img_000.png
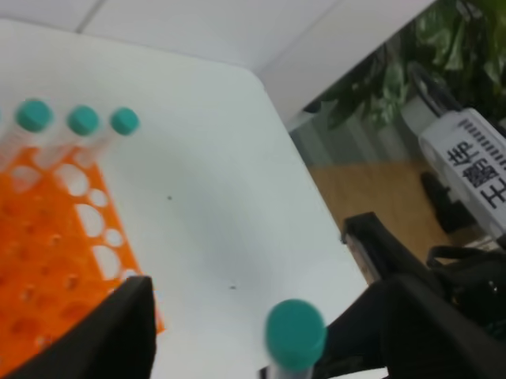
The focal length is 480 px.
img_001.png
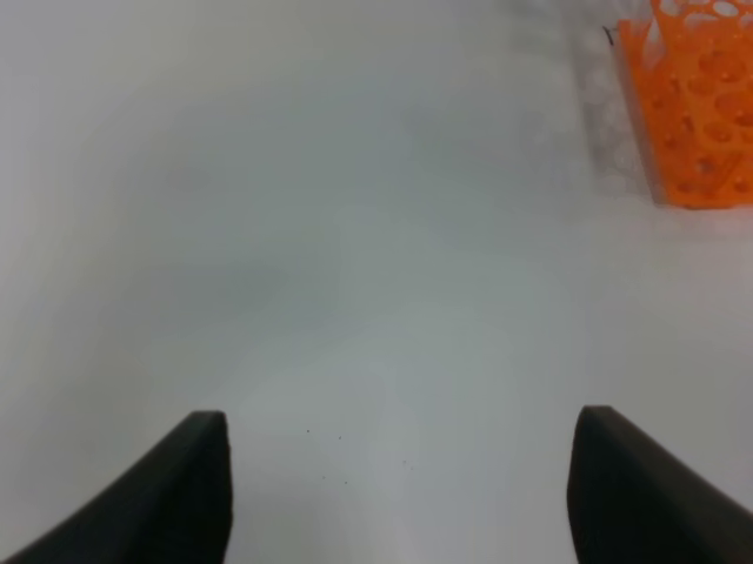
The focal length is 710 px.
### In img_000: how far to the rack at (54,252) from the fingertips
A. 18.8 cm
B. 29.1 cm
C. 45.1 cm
B.

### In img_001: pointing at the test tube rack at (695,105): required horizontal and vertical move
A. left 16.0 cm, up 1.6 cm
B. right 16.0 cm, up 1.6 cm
B.

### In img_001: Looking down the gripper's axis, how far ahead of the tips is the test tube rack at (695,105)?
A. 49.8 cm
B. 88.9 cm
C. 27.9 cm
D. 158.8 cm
C.

